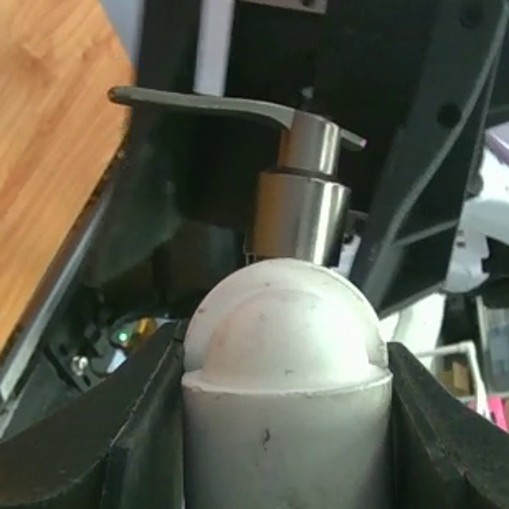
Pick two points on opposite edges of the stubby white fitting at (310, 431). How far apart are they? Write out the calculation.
Actual size ≈ 3.1 cm
Edge pixels: (184, 434), (389, 430)
Size in the image = √((389 - 184)² + (434 - 430)²) = 205 px
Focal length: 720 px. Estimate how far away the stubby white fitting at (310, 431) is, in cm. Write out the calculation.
Depth = focal length × actual size / size in the image = 720 × 3.1 / 205 = 10.9 cm
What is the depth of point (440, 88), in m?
0.221
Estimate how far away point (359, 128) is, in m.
0.250
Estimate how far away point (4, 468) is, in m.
0.074
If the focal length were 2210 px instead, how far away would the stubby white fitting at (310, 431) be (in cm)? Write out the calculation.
Depth = focal length × actual size / size in the image = 2210 × 3.1 / 205 = 33.4 cm
